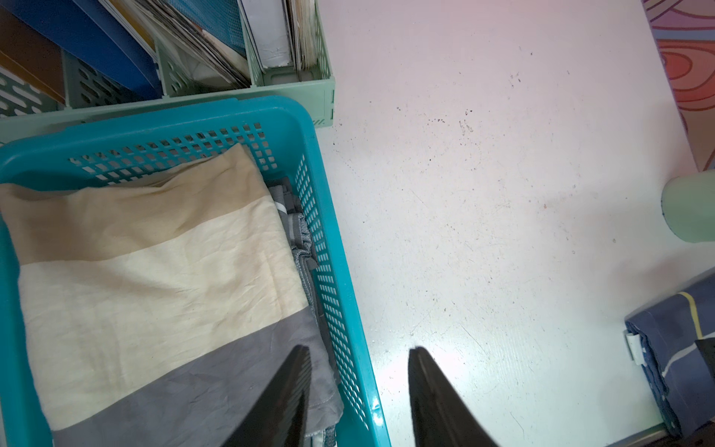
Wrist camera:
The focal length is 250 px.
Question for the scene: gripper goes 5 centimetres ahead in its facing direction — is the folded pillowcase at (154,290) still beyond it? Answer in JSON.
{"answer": true}
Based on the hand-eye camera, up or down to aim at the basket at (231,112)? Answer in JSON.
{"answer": "up"}
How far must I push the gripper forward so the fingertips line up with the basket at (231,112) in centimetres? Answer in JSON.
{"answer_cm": 17.8}
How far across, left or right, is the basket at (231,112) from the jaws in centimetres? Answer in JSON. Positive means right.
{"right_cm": -11.3}
